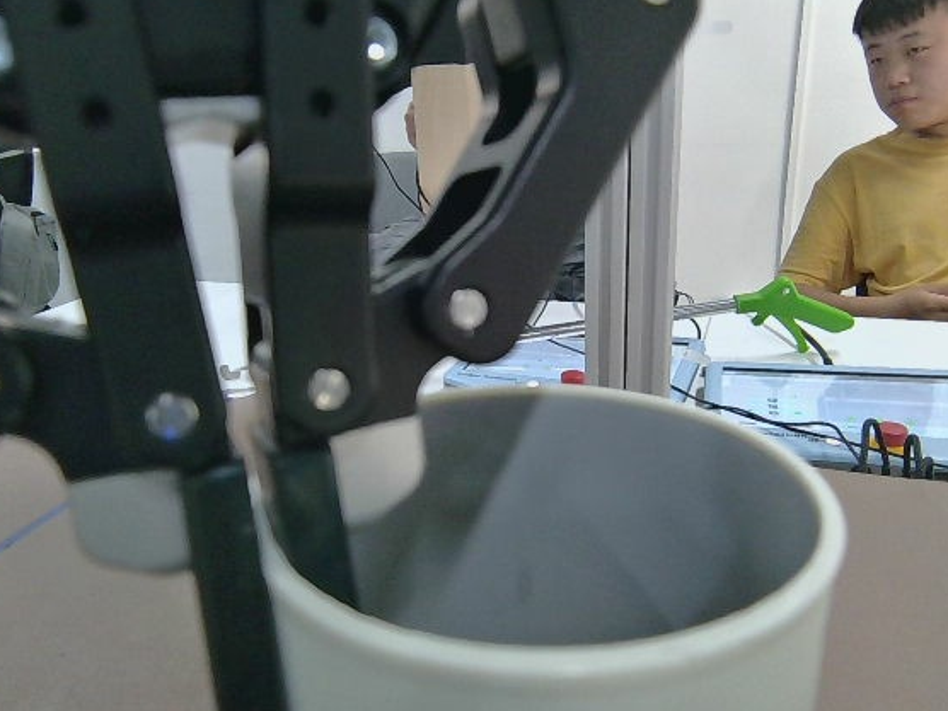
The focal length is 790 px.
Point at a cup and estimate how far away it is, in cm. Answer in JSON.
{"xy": [594, 590], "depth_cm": 15.8}
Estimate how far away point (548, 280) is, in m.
0.101
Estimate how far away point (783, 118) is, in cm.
224.9
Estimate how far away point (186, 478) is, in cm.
8.9
